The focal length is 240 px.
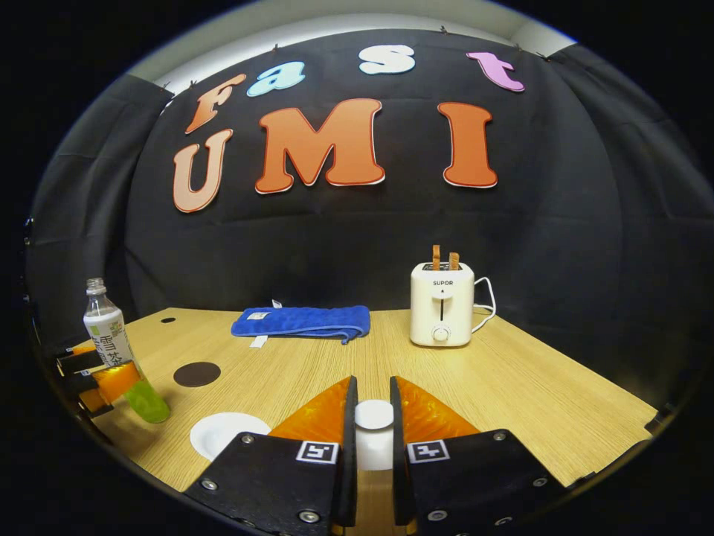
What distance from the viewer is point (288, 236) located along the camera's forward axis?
62.3 cm

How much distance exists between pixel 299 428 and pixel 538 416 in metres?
0.262

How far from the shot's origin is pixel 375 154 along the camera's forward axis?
0.553 meters

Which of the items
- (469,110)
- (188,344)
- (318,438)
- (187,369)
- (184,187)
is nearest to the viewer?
(318,438)

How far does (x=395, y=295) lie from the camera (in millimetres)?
628

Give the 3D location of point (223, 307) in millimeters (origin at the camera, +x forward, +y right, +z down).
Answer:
(689, -440, 142)

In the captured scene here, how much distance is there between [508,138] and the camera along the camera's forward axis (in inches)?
19.16

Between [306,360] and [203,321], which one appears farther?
[203,321]

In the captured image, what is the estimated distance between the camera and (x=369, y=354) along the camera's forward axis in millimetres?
397

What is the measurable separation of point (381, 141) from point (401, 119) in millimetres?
103

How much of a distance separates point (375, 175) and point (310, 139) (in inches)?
8.64

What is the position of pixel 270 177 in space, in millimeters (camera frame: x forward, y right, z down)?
(592, -243, -285)

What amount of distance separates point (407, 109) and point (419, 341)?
0.661 m

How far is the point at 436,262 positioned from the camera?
0.465 metres

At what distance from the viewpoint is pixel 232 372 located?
32.4 centimetres

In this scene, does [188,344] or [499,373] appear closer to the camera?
[499,373]

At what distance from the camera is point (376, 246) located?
0.604m

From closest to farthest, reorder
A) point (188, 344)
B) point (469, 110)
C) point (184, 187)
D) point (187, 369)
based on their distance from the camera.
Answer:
point (187, 369), point (188, 344), point (469, 110), point (184, 187)

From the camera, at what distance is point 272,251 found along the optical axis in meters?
0.637

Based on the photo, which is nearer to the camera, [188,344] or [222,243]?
[188,344]

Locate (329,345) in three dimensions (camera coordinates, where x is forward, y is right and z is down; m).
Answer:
(0.447, -0.055, 0.174)

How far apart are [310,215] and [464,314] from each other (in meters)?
0.456

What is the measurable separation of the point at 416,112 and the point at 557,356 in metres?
0.723
